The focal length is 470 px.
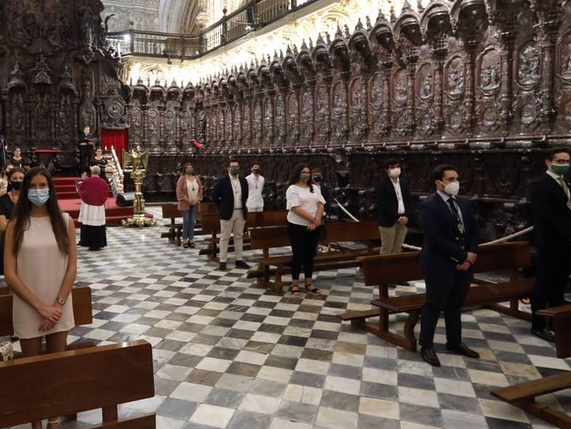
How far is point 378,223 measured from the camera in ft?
22.8

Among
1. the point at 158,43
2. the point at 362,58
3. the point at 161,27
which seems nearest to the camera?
the point at 362,58

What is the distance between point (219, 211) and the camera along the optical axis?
7432 millimetres

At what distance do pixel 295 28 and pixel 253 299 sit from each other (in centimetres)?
1020

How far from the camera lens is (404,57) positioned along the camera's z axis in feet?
33.8

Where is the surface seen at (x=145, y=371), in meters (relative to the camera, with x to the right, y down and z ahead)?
(-0.68, 0.75, 2.23)

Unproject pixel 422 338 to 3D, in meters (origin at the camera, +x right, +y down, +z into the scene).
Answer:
(1.10, 1.04, 4.49)

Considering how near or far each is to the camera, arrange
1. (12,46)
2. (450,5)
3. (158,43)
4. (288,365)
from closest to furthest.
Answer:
1. (288,365)
2. (450,5)
3. (12,46)
4. (158,43)

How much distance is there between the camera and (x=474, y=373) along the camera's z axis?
4275 millimetres

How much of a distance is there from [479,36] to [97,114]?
13.3 m

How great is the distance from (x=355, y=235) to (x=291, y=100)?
7410 millimetres

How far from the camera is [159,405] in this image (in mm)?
3319

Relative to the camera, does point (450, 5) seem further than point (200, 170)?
No

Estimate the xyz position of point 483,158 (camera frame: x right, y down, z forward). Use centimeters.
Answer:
(316, -98, 878)

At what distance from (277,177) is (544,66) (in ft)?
25.6

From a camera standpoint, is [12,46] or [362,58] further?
[12,46]

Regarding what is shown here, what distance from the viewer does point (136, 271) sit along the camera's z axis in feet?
23.2

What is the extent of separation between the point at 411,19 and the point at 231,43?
8.86m

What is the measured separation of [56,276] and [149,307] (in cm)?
288

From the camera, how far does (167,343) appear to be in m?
4.42

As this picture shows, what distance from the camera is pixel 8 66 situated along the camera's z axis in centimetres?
1525

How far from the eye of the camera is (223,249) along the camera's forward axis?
7.52 m
